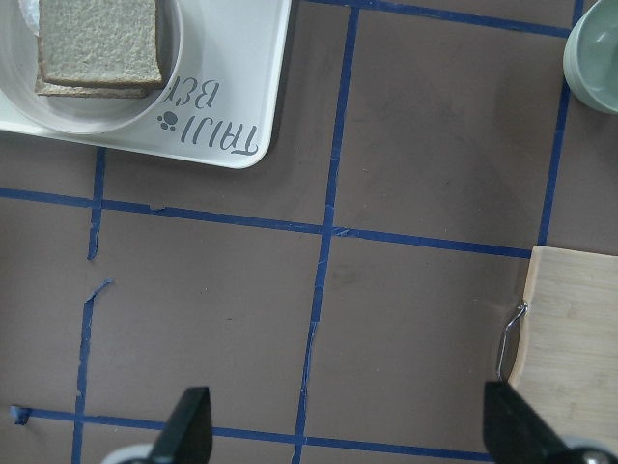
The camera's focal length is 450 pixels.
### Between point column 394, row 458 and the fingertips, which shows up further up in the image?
The fingertips.

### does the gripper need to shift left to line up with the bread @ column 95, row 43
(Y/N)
Y.

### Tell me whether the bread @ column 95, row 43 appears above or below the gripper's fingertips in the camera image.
Above.

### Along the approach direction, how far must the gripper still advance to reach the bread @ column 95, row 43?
27.6 centimetres.

